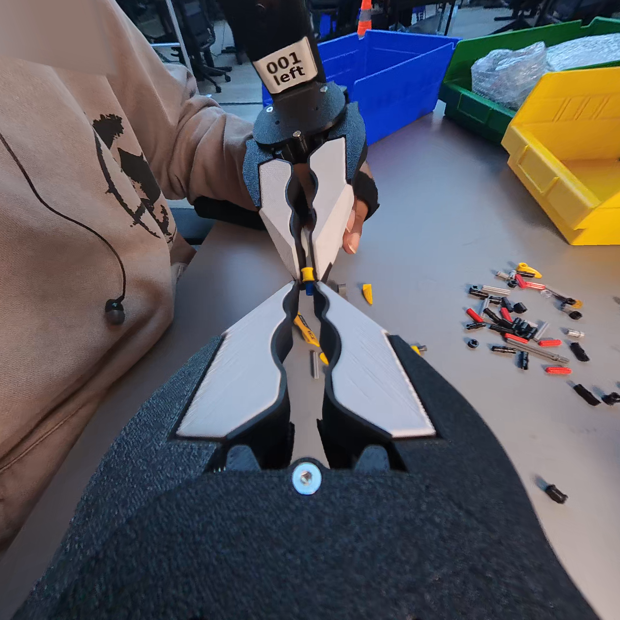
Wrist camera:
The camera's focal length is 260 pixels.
### How far into the scene is the surface at 190,350, counting from the camera?
(a) 386mm
(b) 242mm
b

### At what distance from the camera does the surface at 476,248 appear?
(a) 515mm
(b) 294mm
b

### Depth reading at the surface at 340,566?
(a) 22mm
(b) 41mm
b

### For this image, is the surface at 239,100 less than 5600mm away from the camera?
(a) Yes
(b) No
a

